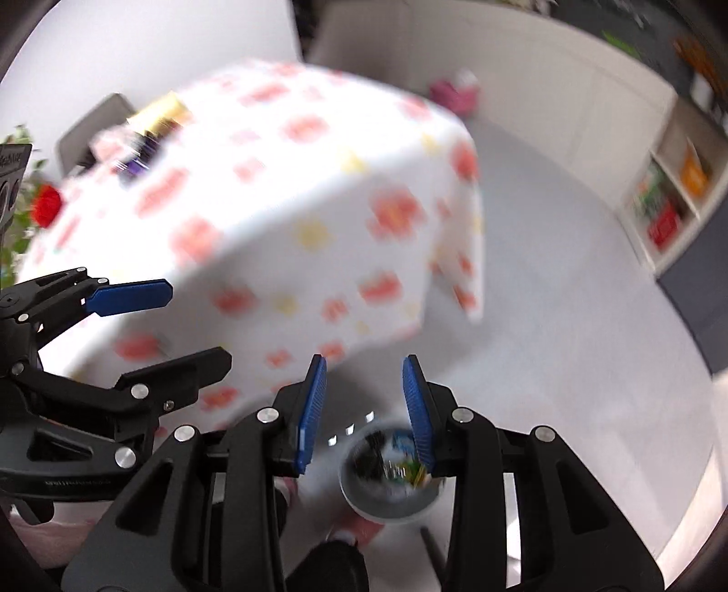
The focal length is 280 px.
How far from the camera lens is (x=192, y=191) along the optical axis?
0.656 ft

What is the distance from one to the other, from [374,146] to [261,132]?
127 millimetres

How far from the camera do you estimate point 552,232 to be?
1048mm

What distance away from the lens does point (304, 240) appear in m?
0.212

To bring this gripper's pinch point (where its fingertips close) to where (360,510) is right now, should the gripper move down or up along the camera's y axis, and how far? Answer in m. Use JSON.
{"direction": "down", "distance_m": 0.424}

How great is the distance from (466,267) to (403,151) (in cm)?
23.9

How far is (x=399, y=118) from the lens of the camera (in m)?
0.223

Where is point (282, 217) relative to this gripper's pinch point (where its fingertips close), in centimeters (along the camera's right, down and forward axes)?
(-5.7, -8.9, 5.5)

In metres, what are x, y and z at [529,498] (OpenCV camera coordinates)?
(0.044, 0.054, 0.049)

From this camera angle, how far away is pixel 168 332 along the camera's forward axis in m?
0.187

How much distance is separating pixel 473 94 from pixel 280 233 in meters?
1.954

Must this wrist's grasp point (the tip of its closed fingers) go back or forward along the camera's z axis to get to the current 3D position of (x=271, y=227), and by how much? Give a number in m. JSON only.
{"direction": "forward", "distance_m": 0.056}

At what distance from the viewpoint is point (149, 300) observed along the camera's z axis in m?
0.140

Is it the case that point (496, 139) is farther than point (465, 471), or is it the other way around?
point (496, 139)

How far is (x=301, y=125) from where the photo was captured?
0.232 metres

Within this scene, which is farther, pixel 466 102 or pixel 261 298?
pixel 466 102

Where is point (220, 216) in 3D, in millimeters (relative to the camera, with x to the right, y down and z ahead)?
(-101, -54, 176)

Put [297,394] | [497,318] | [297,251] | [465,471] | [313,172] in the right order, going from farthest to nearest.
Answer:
[497,318] > [297,251] > [313,172] > [297,394] > [465,471]

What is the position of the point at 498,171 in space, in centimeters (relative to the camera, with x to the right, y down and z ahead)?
(71.9, -64.1, 125.9)

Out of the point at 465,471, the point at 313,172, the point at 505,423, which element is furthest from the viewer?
the point at 505,423

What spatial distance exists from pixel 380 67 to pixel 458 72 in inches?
45.58

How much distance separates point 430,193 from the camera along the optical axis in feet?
0.825

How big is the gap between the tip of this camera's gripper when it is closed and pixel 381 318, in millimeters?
259

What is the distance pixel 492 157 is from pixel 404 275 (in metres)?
1.408

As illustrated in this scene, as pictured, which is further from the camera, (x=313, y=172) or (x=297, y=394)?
(x=313, y=172)

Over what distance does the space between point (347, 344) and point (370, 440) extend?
1.448 feet

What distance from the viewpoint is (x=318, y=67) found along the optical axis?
0.873 metres
